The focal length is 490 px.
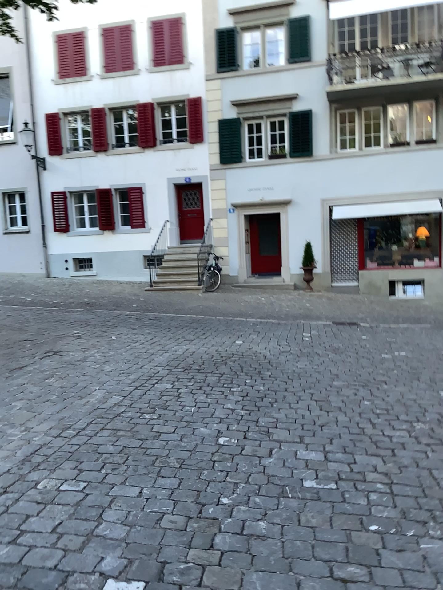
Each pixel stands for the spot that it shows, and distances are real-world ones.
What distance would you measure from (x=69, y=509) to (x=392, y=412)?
8.52ft

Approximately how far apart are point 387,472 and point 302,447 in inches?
22.6

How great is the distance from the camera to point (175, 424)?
367 centimetres

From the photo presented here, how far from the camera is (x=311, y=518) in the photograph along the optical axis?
238 centimetres

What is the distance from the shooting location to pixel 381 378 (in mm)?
4977

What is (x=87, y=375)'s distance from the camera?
4.95 meters

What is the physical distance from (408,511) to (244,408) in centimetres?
178

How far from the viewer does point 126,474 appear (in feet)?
9.33

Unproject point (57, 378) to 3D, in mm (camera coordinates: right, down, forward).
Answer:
(-1604, 882, 4852)

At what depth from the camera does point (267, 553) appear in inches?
83.5

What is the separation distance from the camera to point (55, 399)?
423 centimetres

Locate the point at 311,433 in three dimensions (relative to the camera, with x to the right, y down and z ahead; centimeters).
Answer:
(65, 103, 351)

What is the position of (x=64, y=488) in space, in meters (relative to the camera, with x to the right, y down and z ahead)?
(-0.85, 1.09, 2.67)

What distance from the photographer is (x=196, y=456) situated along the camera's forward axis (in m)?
3.10

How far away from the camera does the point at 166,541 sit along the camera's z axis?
7.22 ft

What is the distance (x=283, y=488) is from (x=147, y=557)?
0.89m
